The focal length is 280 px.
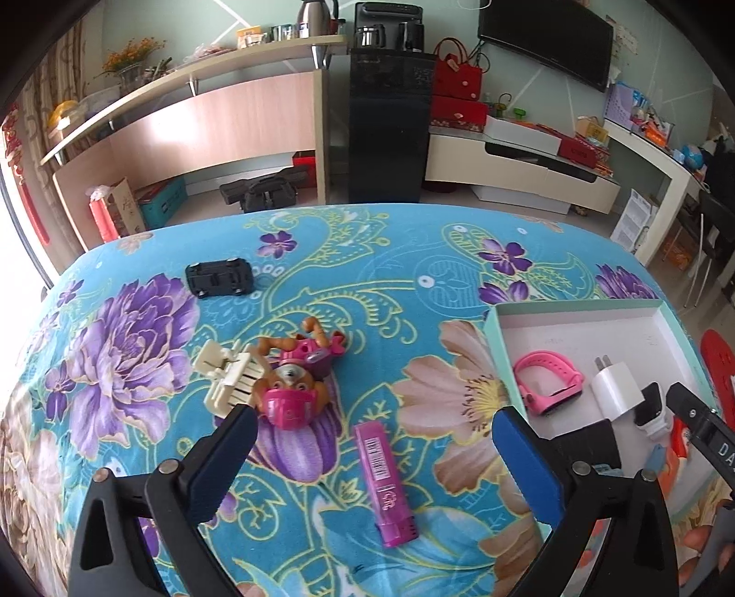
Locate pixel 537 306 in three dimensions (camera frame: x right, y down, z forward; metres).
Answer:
(0.140, -0.015, 0.210)

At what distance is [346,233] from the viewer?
0.951ft

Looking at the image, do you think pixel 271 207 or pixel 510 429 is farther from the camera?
pixel 271 207

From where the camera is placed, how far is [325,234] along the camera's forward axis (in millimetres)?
287

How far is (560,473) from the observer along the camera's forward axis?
0.061m

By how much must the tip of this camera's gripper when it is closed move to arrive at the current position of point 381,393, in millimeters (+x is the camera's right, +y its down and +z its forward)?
(6, 13, 59)

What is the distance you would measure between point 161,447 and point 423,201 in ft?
4.370

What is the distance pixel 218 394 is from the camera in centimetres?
14.9

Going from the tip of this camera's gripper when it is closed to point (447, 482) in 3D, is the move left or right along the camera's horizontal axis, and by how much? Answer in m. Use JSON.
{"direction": "right", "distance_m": 0.046}

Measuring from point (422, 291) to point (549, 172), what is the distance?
4.604ft

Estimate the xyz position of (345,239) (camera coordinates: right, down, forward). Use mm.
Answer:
(-28, -87, 283)

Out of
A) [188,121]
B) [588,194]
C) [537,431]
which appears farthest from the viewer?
[588,194]

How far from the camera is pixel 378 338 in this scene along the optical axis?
218mm

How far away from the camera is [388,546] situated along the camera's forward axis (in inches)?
4.74

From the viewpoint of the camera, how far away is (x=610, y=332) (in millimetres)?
221

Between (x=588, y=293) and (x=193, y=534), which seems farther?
(x=588, y=293)

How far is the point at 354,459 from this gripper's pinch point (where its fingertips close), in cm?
5.9

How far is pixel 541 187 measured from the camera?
1.151m

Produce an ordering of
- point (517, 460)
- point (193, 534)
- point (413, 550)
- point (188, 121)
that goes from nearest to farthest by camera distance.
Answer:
point (193, 534)
point (517, 460)
point (413, 550)
point (188, 121)

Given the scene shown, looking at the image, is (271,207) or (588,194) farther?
(588,194)

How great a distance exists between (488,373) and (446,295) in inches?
3.19

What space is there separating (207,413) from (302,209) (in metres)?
0.260

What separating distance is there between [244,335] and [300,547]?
0.163 metres

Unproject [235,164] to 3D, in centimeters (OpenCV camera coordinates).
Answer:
(-74.7, -86.7, 122.7)

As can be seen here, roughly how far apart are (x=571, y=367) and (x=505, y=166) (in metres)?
1.271

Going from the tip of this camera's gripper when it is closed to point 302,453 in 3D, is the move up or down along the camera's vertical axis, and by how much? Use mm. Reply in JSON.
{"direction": "down", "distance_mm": 48}

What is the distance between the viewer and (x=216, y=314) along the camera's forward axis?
22.3cm
